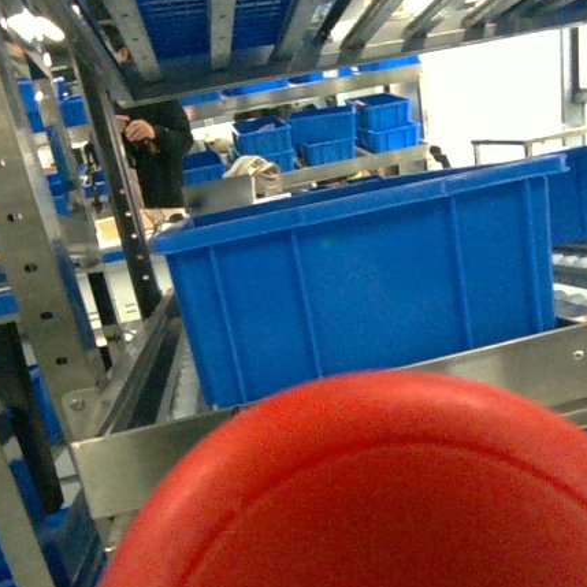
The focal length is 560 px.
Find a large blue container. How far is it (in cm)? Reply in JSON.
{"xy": [366, 275], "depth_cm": 47.3}
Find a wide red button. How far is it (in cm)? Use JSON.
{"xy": [407, 509], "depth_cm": 13.0}
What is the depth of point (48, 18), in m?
0.779
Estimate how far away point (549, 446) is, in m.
0.136
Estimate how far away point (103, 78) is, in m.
1.086
